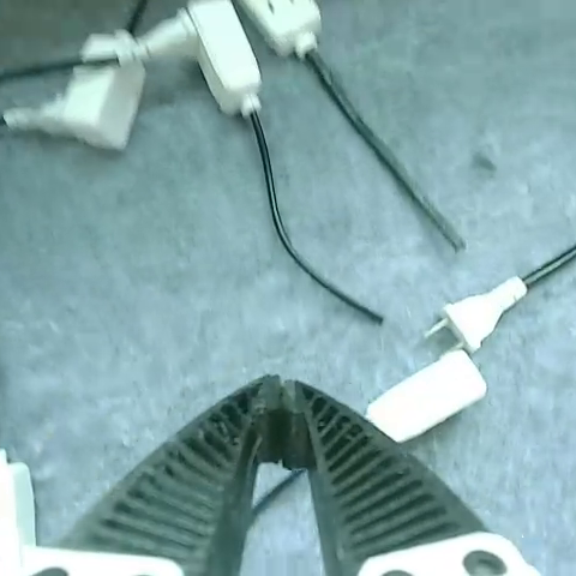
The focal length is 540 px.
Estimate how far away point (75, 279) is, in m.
0.267
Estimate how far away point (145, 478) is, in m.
0.092
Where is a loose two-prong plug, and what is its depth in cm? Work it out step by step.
Position in the image: (478, 315)
Endpoints: (463, 299), (495, 327)
Apparent size = sqrt((495 - 463)^2 + (327 - 299)^2) = 43 px
Real size ≈ 1.9 cm
Depth = focal length * real size / apparent size = 540 * 1.9 / 43 = 23.9 cm
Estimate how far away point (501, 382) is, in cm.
24.7
